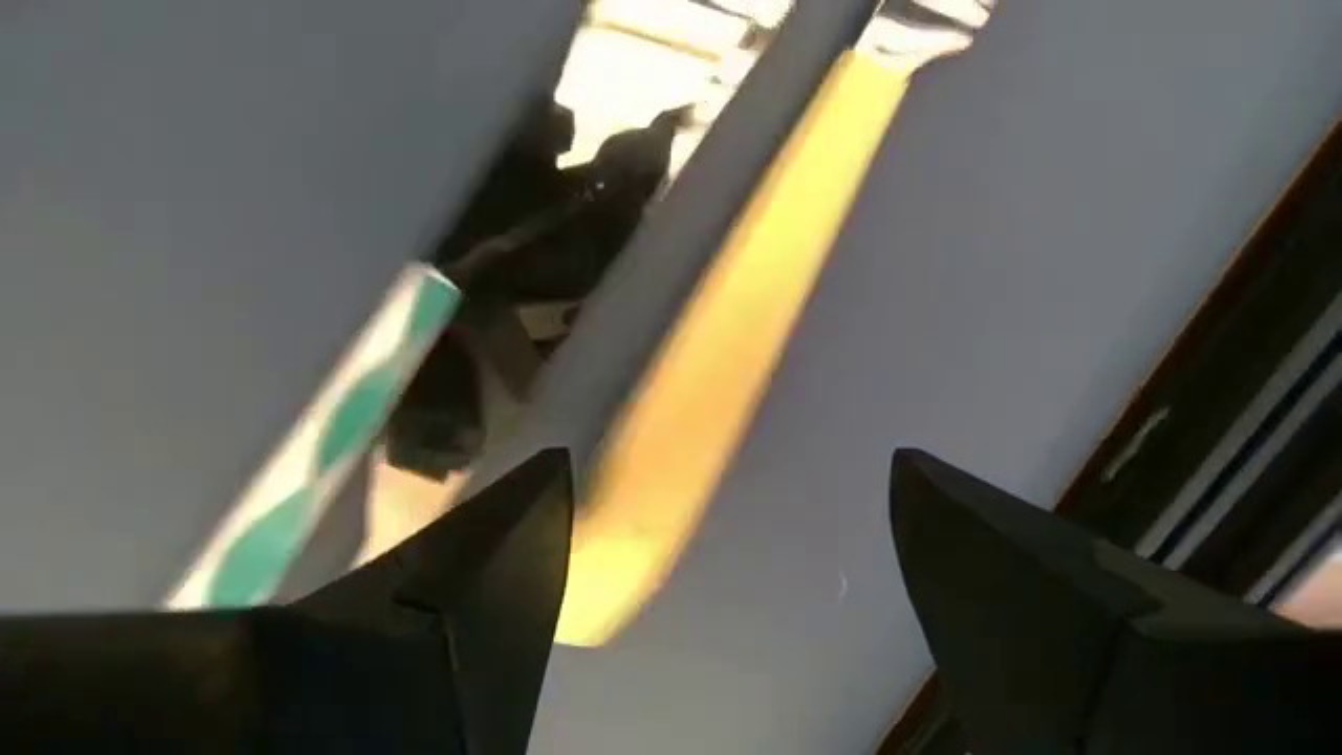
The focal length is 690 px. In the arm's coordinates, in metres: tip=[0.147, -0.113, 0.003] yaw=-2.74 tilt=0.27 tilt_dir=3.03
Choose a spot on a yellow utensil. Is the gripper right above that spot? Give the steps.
Yellow utensil: at (722, 334)
Going straight down, the gripper lands at: (705, 438)
Offset right in the picture ≈ 0.003 m
Offset up in the picture ≈ 0.019 m
Picture right, in the arm's axes = (cos(yaw), sin(yaw)) = (cos(-2.74), sin(-2.74)) = (-0.920, -0.391)
Picture up, in the arm's axes = (-sin(yaw), cos(yaw)) = (0.391, -0.920)
Move = offset right × picture right + offset up × picture up = 0.003 × (-0.920, -0.391) + 0.019 × (0.391, -0.920) = (0.005, -0.019) m
Goal = tip + move = (0.147, -0.113) + (0.005, -0.019) = (0.152, -0.132) m
Length of the move = √(0.005² + (-0.019)²) = 0.01965 m
Lined up (within 0.02 m)? 0.01965 < 0.02, so yes
